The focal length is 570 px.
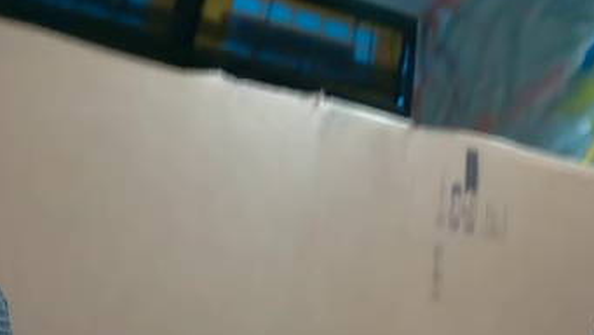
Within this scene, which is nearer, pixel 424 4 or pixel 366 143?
pixel 366 143

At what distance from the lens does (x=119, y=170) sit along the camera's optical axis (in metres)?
0.716

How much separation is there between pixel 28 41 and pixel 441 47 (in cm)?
220.6

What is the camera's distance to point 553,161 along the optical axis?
2.901 feet

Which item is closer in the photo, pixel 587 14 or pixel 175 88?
pixel 175 88

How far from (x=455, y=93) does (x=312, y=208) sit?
1.778m

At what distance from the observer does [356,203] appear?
2.566ft

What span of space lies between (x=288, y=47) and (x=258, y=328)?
2.176m

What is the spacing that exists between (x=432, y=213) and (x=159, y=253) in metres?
0.376

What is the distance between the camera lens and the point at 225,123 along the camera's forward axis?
0.768 m

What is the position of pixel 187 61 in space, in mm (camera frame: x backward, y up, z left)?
(-2585, 489, 506)

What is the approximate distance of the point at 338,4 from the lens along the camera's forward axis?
2.893 m

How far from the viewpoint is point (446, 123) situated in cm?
239.8

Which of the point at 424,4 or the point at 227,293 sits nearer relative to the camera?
the point at 227,293

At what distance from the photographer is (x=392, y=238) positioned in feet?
2.565

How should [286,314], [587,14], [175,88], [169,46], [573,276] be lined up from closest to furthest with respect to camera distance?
[286,314]
[175,88]
[573,276]
[587,14]
[169,46]

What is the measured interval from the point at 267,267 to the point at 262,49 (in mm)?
2098

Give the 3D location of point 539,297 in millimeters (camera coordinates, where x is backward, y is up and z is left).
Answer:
(-813, -181, -341)

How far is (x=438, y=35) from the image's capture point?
107.08 inches

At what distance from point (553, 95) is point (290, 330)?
4.508ft

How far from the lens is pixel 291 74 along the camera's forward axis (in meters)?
2.716

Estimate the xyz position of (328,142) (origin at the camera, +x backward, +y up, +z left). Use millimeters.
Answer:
(-797, 37, -44)

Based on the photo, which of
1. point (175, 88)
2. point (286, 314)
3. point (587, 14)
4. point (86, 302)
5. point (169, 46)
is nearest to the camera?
point (86, 302)
